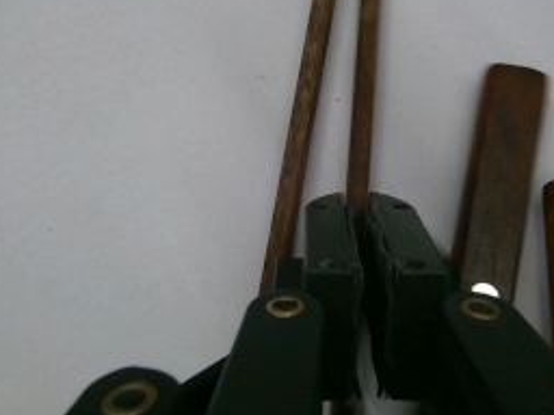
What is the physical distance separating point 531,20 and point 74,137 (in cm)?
13.2

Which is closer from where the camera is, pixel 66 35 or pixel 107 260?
pixel 107 260

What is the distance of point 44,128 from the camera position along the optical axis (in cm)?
13.0

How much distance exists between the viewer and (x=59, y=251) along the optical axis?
0.117 meters

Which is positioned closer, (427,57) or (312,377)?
(312,377)

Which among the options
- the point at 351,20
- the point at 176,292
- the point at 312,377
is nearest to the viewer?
the point at 312,377

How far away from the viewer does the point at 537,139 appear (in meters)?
0.107

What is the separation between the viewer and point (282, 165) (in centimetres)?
11.6

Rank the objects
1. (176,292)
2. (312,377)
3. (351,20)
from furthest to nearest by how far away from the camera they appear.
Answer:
(351,20) → (176,292) → (312,377)

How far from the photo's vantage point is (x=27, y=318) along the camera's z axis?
11.3cm

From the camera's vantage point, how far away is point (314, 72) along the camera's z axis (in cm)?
12.3

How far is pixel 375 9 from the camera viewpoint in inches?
5.24

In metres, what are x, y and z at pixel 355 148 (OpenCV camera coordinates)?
(0.020, -0.015, 0.120)

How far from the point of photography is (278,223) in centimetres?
11.1

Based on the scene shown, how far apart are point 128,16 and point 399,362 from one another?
0.123m

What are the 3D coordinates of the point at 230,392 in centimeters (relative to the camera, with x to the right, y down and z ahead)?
(-0.5, 2.0, 5.2)

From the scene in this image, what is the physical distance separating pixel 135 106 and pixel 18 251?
1.84 inches

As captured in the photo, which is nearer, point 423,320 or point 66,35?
point 423,320

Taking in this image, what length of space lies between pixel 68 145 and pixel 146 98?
24 millimetres

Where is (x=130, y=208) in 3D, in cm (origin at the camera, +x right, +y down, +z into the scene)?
(-3.6, 0.0, 12.0)

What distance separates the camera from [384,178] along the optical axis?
117 millimetres

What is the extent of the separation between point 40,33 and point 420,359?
13.7 centimetres

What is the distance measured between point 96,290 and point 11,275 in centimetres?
2.1
